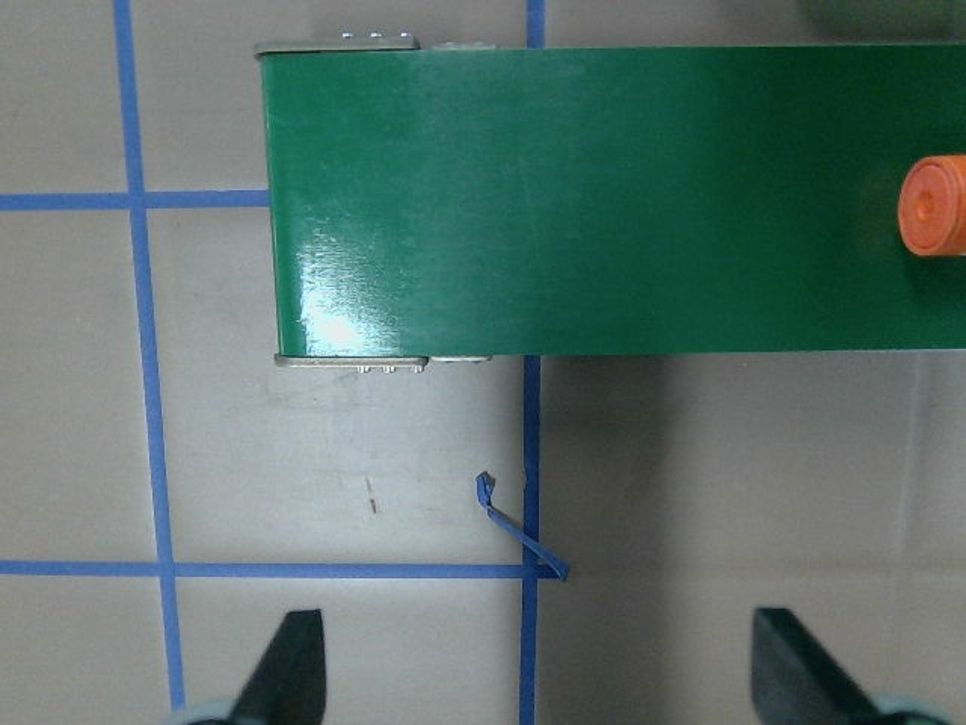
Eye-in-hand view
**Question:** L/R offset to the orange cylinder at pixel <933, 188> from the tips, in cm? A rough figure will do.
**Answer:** 20 centimetres to the right

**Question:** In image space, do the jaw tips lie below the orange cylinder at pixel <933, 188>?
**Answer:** yes

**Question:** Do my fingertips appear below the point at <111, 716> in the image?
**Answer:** no

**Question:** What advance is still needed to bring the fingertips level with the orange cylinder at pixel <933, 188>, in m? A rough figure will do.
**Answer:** about 0.18 metres

